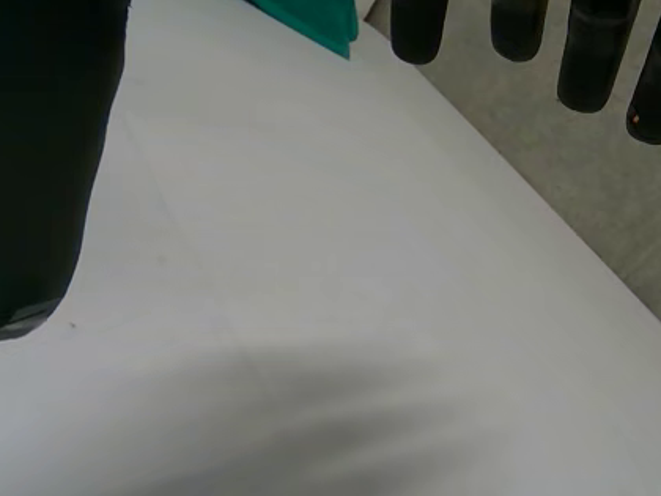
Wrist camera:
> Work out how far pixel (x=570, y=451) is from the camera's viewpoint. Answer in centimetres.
34.2 centimetres.
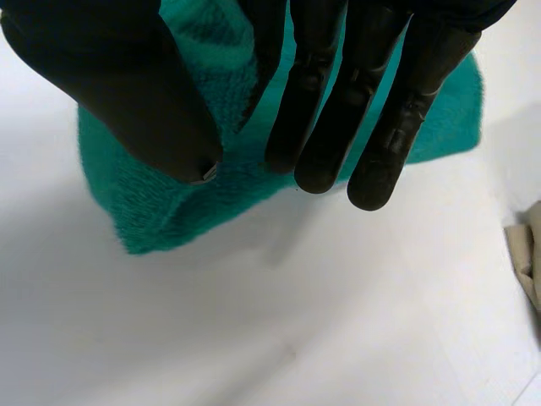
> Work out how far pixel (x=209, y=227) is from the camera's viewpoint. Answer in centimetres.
18.5 centimetres.
